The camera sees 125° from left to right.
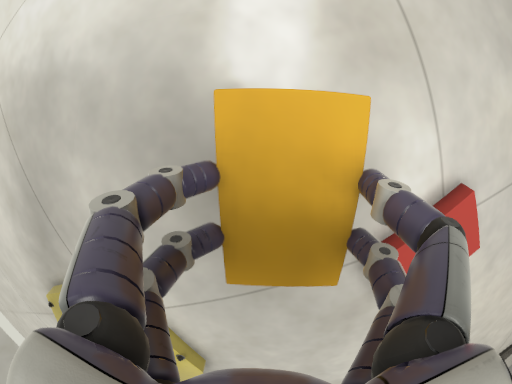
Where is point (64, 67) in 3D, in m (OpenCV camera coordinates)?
(-0.337, -0.219, 0.273)

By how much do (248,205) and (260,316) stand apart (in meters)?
0.372

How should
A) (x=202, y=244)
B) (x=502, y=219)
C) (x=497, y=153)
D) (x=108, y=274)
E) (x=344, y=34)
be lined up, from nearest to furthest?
(x=108, y=274) → (x=202, y=244) → (x=344, y=34) → (x=497, y=153) → (x=502, y=219)

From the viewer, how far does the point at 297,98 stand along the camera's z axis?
159 mm

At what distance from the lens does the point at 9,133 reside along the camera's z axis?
1.065 ft

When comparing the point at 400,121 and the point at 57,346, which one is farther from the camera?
the point at 400,121

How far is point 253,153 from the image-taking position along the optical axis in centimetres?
17.8

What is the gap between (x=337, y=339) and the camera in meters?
0.494

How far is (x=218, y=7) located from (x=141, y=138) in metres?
0.221

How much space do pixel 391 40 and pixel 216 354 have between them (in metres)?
0.804

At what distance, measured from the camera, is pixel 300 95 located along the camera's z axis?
0.158 m

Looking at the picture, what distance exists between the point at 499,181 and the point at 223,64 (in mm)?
573

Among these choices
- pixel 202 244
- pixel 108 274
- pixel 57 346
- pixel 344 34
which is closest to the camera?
pixel 57 346

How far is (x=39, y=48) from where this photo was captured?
253 millimetres

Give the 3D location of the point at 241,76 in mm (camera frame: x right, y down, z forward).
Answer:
(-19, -151, 281)

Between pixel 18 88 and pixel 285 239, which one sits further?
pixel 18 88

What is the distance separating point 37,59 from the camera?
0.262m

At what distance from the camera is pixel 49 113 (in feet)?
1.008

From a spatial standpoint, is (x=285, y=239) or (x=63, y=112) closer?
(x=285, y=239)

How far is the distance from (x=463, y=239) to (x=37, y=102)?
24.05 inches

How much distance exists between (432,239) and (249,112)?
5.60 inches

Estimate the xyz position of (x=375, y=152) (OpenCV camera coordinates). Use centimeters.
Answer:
(17.4, -5.8, 30.8)

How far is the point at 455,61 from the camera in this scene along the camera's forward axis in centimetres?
23.4
